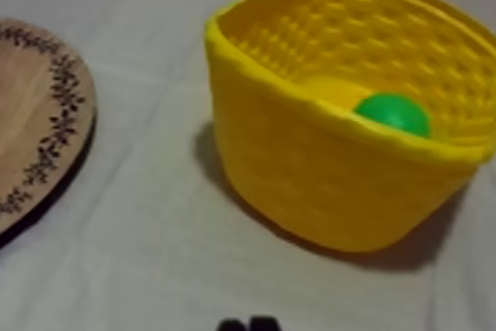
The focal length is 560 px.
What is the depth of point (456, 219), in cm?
39.6
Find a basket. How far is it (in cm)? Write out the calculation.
Position in the image: (324, 173)
Edge pixels: (204, 36), (474, 171)
Size in pixels = √((474 - 204)² + (171 - 36)²) = 302 px
Physical size ≈ 16.3 cm
Depth = focal length · physical size / size in pixels = 560 · 16.3 / 302 = 30.2 cm
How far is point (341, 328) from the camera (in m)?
0.31
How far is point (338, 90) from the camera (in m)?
0.47
